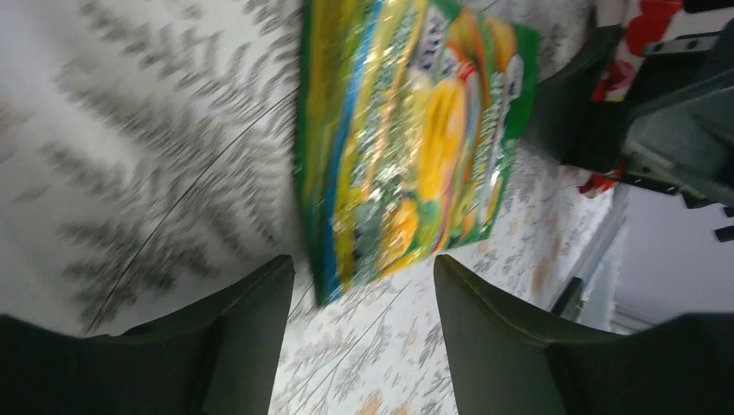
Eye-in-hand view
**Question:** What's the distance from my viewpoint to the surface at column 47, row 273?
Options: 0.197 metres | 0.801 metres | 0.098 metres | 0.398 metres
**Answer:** 0.098 metres

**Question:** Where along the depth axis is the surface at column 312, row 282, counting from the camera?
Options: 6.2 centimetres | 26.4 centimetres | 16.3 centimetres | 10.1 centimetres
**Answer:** 16.3 centimetres

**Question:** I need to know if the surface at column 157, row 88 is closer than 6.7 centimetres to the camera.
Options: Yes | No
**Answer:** No

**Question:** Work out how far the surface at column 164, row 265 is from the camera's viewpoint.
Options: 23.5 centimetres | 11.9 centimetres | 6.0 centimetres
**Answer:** 11.9 centimetres

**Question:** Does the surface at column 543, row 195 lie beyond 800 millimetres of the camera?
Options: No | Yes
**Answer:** No

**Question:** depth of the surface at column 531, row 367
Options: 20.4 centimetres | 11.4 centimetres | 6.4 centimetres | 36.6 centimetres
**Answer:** 6.4 centimetres

